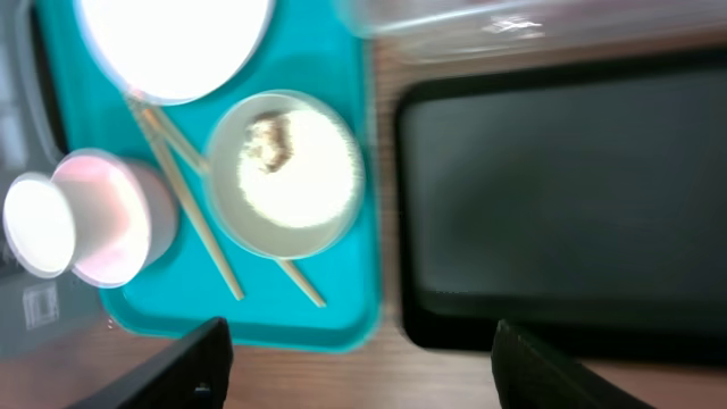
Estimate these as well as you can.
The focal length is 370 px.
> need to line the fingers up with the tray at (x=563, y=192), which way, left or right? Use a full sentence.
From the hand's current position, the tray at (x=563, y=192) is to the right.
> If the hand keeps moving straight where it points, how far until the fingertips are level with the tray at (x=563, y=192)? Use a full sentence.
In the pointing direction, the distance still to close between the jaws and the tray at (x=563, y=192) is 162mm.
